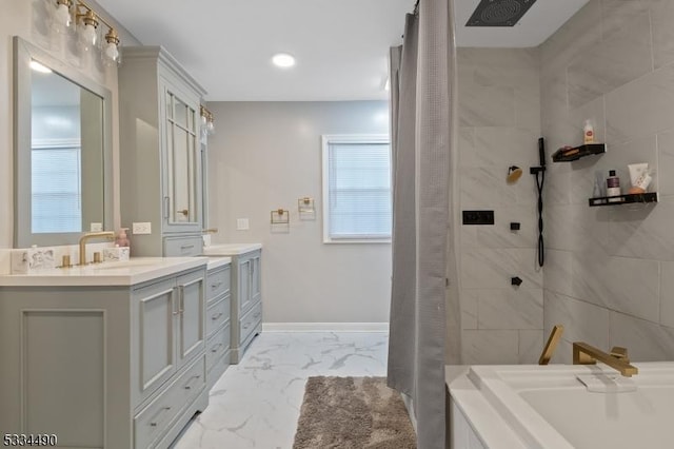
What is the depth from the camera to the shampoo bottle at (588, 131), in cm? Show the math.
Opposite edges: (588, 119), (589, 143)
Real span across the view ≈ 13.6 cm
Span in pixels = √((589 - 588)² + (143 - 119)²) = 24 px
Focal length ≈ 340 px
Distance from the camera = focal length × real span / span in pixels = 340 × 13.6 / 24 = 192.7 cm
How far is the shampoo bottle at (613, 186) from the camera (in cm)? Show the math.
Opposite edges: (613, 169), (613, 202)
Real span across the view ≈ 16.4 cm
Span in pixels = 202 - 169 = 33 px
Distance from the camera = focal length × real span / span in pixels = 340 × 16.4 / 33 = 169.0 cm
